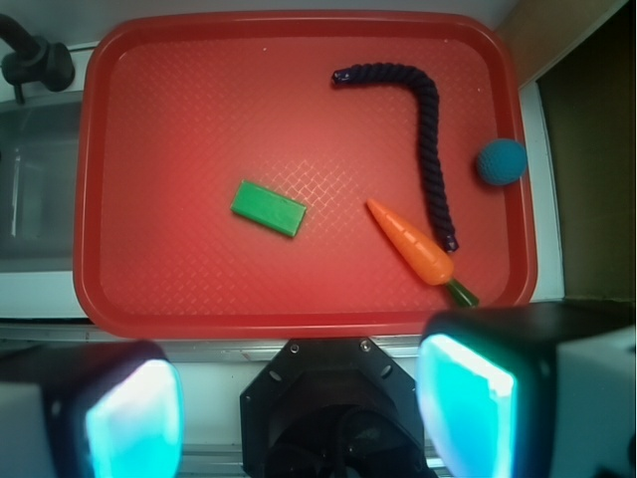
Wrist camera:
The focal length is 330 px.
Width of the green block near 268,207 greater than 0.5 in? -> Yes
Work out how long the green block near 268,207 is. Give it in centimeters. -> 6.1
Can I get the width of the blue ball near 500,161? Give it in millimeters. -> 42
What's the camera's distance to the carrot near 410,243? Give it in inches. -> 11.2
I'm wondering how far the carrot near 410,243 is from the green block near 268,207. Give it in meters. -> 0.128
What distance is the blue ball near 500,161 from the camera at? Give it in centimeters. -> 28.0
